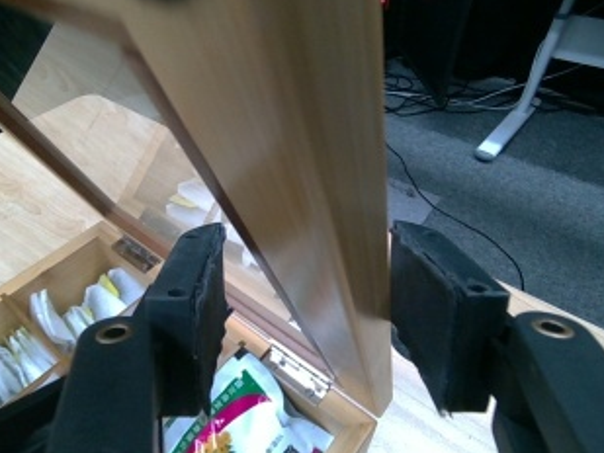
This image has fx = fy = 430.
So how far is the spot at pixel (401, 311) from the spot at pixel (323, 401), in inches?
5.4in

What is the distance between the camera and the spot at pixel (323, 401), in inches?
8.4in

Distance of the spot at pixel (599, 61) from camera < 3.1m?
Yes

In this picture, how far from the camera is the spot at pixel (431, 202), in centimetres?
142.5cm

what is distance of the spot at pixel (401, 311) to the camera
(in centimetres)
9.6cm

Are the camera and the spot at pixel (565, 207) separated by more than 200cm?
No

